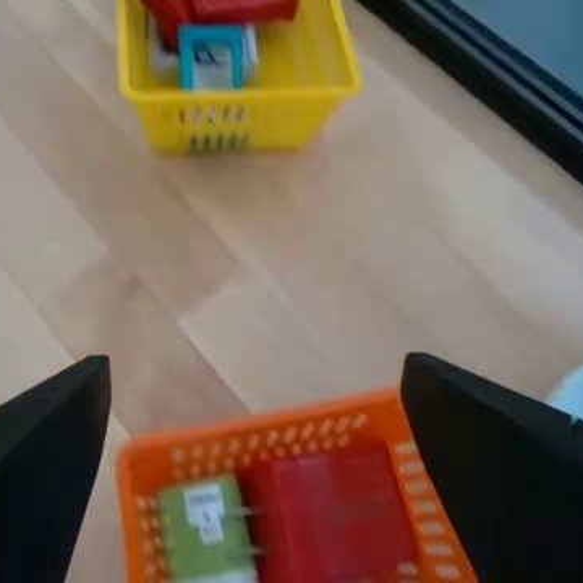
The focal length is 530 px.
[request] In the image from the wrist camera, what shift lines the gripper up on the orange bin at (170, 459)?
[reply] 2.6 centimetres to the left, 6.5 centimetres down
[request] The red block at (332, 533): left or right of the hand?
[reply] Right
[request] tcp to the red block at (332, 533) along the approach axis, how far
[reply] 4.5 centimetres
[request] The orange bin: how far in front of the fingers, along the direction the hand points?
[reply] 5.5 centimetres
